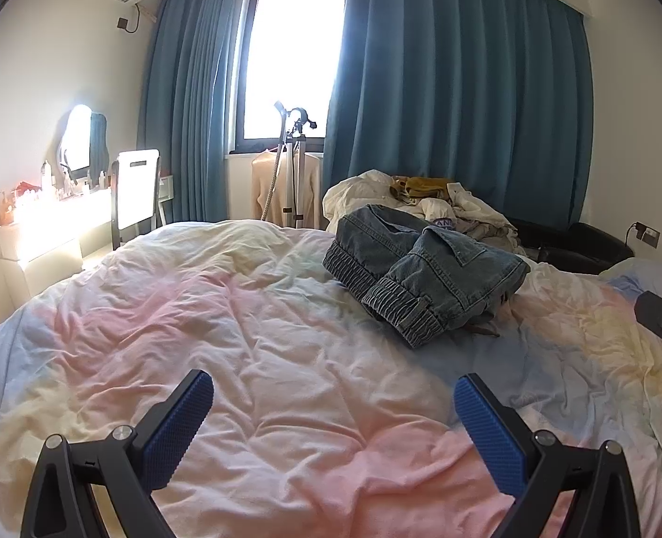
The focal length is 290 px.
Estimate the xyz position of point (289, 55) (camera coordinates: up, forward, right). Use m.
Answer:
(1.409, 1.502, -0.266)

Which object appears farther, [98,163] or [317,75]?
[317,75]

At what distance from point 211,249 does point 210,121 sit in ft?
4.468

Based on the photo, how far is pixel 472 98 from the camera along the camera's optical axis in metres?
1.295

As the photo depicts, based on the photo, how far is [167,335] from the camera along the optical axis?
311mm

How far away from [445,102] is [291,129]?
34.31 inches

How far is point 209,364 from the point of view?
287mm

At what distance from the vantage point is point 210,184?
1.642 metres

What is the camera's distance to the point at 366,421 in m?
0.250

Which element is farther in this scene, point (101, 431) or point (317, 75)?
point (317, 75)

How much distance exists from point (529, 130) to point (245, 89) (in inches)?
71.03

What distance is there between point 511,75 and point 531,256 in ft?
3.564

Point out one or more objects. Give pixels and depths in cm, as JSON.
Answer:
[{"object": "pastel duvet", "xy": [261, 327], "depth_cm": 37.9}, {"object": "garment steamer stand", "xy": [292, 172], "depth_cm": 140.7}]

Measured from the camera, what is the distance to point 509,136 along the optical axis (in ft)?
4.230

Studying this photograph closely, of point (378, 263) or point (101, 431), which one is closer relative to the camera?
point (101, 431)

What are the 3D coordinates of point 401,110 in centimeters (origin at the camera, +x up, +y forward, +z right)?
(87.9, 138.4, 38.4)

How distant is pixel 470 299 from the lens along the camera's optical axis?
358 millimetres

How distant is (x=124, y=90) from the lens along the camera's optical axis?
127.7 cm
